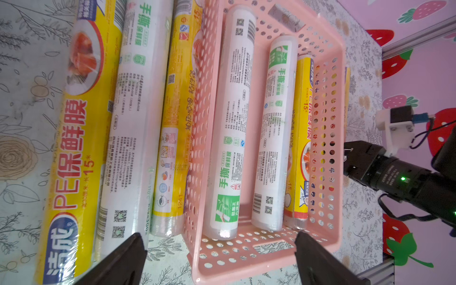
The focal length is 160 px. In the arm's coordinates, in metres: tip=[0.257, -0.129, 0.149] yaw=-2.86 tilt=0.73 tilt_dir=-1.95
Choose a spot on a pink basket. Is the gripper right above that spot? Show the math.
Pink basket: at (222, 261)
Going straight down, the gripper lands at: (181, 201)
Offset right in the image ~ 0.040 m
Offset up in the image ~ -0.060 m
Image right, in the arm's axes = (cos(yaw), sin(yaw)) = (cos(-2.86), sin(-2.86)) = (-0.961, -0.278)
Image up, in the arm's axes = (-sin(yaw), cos(yaw)) = (0.278, -0.961)
Move = offset right * image right + offset up * image up = 0.040 * (-0.961, -0.278) + (-0.060) * (0.278, -0.961) = (-0.055, 0.047) m
New position = tip + move = (0.257, -0.129) + (-0.055, 0.047) = (0.202, -0.082) m
Distance to move = sqrt((-0.055)**2 + 0.047**2) = 0.072 m
Lined up (within 0.02 m)? 0.072 >= 0.02, so no
